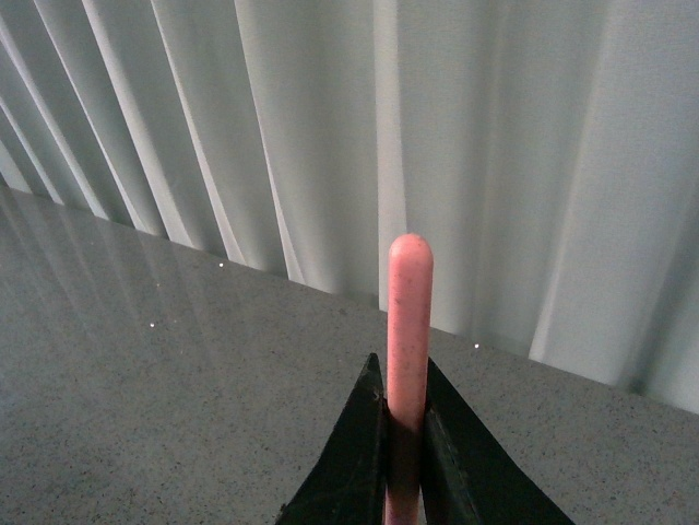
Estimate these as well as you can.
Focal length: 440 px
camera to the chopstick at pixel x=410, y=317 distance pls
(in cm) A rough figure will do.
8 cm.
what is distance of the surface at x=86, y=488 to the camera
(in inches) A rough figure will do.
Around 16 in.
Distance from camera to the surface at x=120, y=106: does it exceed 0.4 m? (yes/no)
yes
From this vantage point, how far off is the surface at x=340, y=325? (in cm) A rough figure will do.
It's roughly 55 cm from the lens.
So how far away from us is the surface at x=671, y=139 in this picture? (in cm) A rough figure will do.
30 cm from the camera.
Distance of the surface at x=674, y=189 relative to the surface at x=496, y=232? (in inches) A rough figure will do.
It comes to 7 in.
